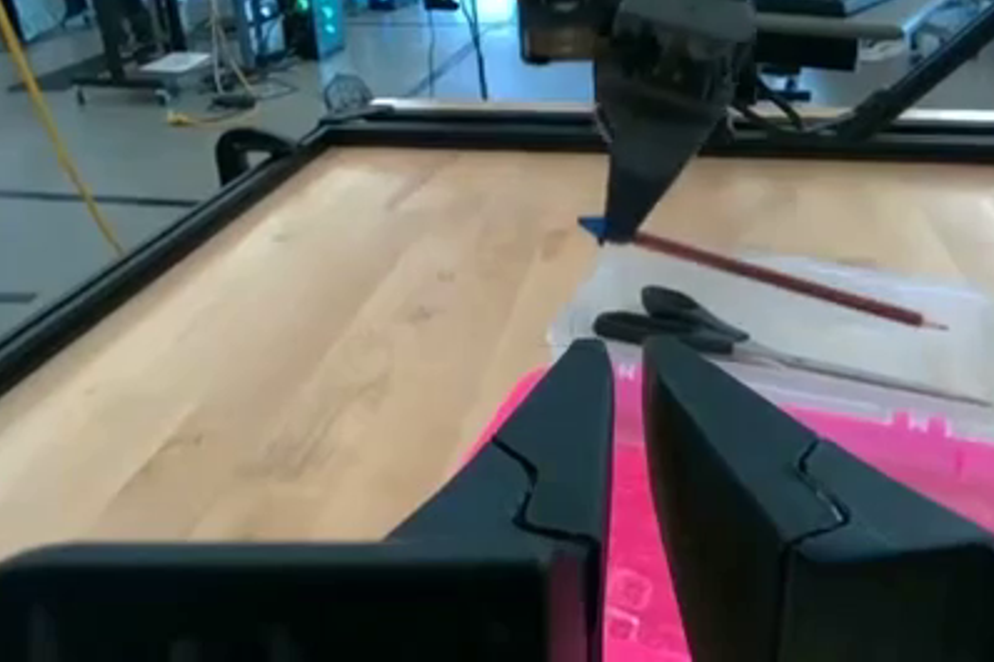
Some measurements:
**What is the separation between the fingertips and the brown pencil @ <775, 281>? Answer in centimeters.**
approximately 40.3 cm

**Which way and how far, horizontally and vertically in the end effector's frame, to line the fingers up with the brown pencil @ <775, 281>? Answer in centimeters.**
right: 12.9 cm, down: 14.6 cm

